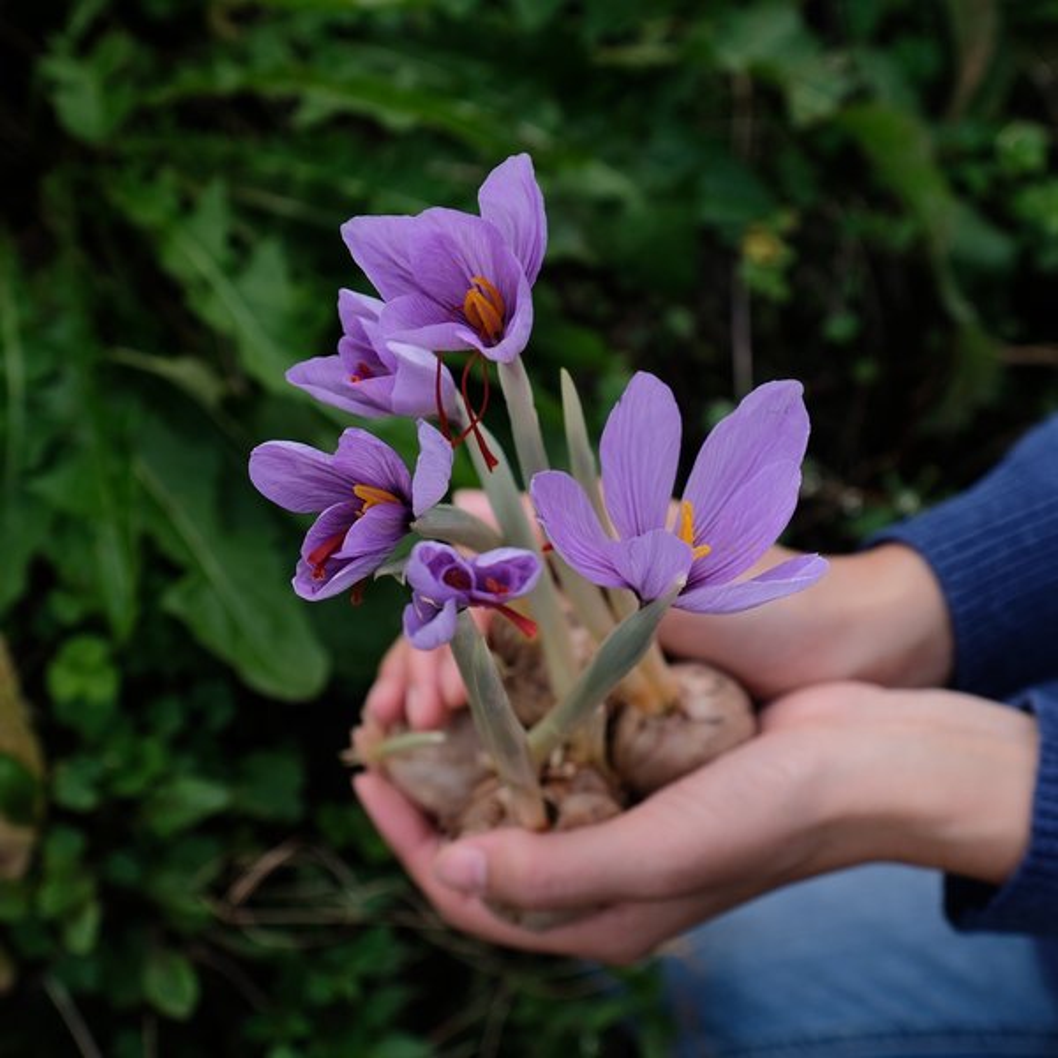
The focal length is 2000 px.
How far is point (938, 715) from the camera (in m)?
0.647
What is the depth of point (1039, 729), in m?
0.647
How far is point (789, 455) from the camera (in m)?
0.457
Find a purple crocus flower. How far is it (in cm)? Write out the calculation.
Location: (707, 506)
Opposite edges: (545, 531), (799, 478)
Span in pixels = √((799 − 545)² + (531 − 478)²) = 259 px
Actual span ≈ 6.0 cm
Distance = focal length × actual span / span in pixels = 2000 × 6.0 / 259 = 46.3 cm
